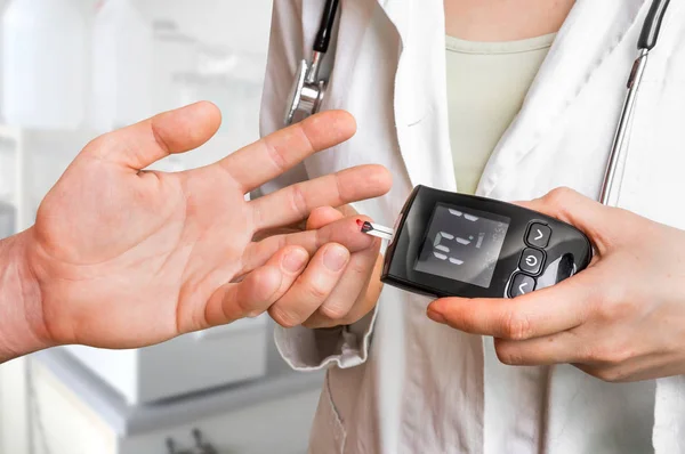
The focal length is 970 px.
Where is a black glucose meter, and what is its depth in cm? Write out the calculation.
Location: (476, 248)
Edges: (362, 229), (590, 254)
Size in the image = sqrt((590 - 362)^2 + (254 - 229)^2) = 229 px
Physical size ≈ 11.4 cm
Depth = focal length * physical size / size in the image = 970 * 11.4 / 229 = 48.3 cm
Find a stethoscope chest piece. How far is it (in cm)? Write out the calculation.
Location: (304, 94)
Edges: (290, 123), (308, 64)
Size in the image = sqrt((308 - 290)^2 + (123 - 64)^2) = 62 px
Physical size ≈ 3.8 cm
Depth = focal length * physical size / size in the image = 970 * 3.8 / 62 = 59.5 cm
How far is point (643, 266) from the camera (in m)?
0.452
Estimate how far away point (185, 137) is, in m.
0.510
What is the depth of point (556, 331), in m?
0.451
